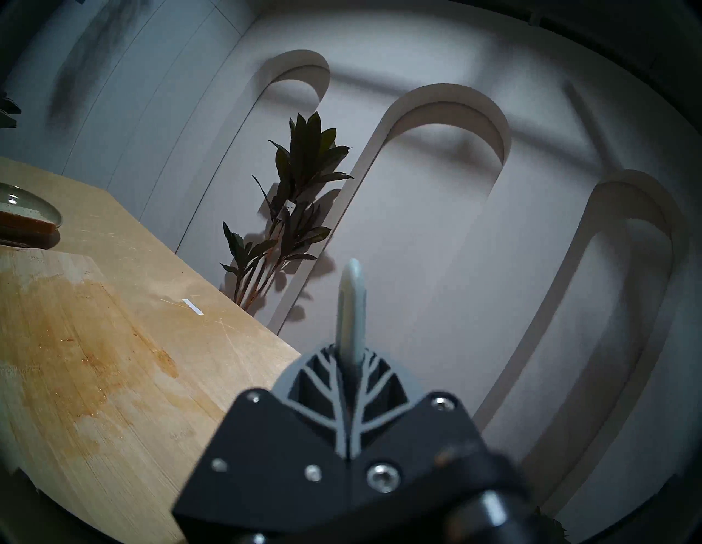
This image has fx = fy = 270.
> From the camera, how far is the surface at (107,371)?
Roughly 17.5 cm.
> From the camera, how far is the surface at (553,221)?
Roughly 128.0 cm.
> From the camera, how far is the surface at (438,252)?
Roughly 162.8 cm.
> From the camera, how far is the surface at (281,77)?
Roughly 216.2 cm.
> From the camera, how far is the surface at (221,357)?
Roughly 31.3 cm.
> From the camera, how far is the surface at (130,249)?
Roughly 44.4 cm.
